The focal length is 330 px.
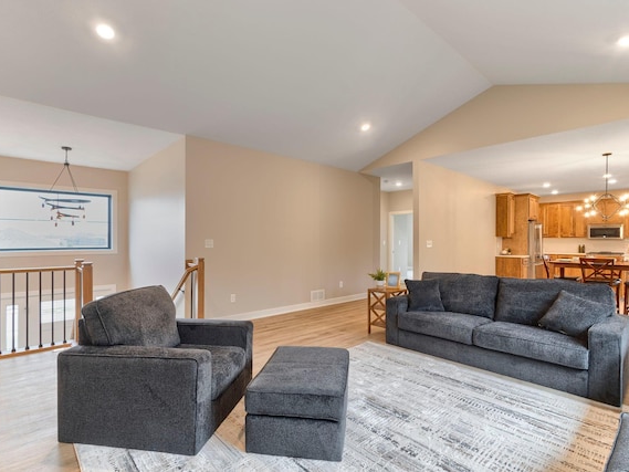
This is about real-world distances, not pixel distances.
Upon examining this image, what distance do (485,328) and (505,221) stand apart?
5522mm

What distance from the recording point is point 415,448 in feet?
6.17

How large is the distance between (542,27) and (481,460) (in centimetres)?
343

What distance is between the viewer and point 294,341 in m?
3.89

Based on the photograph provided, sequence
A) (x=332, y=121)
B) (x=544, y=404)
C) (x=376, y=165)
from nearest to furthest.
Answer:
1. (x=544, y=404)
2. (x=332, y=121)
3. (x=376, y=165)

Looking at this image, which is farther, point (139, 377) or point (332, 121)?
point (332, 121)

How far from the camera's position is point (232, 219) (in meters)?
4.89

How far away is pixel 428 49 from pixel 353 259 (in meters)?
3.95

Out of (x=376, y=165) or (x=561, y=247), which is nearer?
(x=376, y=165)

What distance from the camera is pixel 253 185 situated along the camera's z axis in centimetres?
513

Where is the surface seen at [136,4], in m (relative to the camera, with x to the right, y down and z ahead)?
(-1.42, -1.85, 2.63)

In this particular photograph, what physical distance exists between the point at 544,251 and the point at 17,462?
11.0 meters

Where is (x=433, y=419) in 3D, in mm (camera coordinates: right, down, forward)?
(803, 1233, 2177)

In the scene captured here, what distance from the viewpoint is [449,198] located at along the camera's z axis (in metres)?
6.16

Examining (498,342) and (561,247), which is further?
(561,247)

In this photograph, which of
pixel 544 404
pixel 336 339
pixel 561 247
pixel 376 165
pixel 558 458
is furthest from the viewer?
pixel 561 247

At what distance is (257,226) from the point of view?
5.16 meters

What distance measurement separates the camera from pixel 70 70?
3.12 metres

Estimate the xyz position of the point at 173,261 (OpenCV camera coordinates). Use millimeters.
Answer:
(-2064, 371, 4795)

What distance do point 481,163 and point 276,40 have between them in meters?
4.23

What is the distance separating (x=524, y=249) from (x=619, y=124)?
420cm

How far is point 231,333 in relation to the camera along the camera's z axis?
2475mm

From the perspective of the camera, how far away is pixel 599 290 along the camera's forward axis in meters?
2.88
